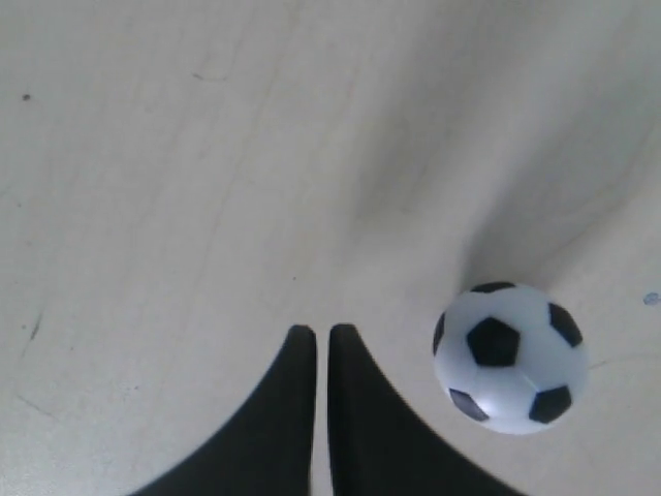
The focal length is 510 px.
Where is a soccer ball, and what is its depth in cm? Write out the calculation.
Location: (508, 355)
Edge pixels: (459, 408), (560, 307)
Apparent span = √((560 - 459)² + (408 - 307)²) = 143 px
Real span ≈ 3.3 cm
Depth = focal length × real span / apparent span = 510 × 3.3 / 143 = 11.8 cm
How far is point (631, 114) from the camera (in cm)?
12.4
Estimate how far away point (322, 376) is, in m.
0.10
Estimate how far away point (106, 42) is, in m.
0.11
